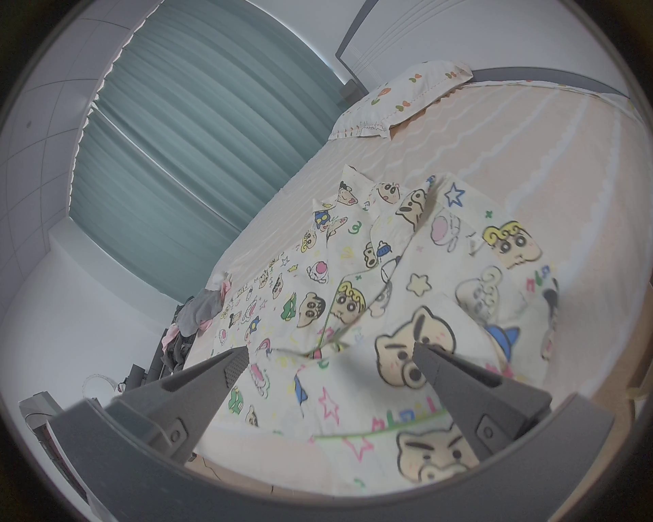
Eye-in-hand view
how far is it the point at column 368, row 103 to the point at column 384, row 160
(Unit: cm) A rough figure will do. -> roughly 33 centimeters
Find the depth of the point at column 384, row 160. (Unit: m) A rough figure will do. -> roughly 0.34 meters
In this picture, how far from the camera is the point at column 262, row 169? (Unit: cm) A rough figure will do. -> roughly 140 centimeters
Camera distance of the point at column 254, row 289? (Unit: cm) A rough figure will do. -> roughly 42 centimeters
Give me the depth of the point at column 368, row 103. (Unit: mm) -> roughly 449 millimeters
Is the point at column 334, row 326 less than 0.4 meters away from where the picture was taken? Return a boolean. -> true
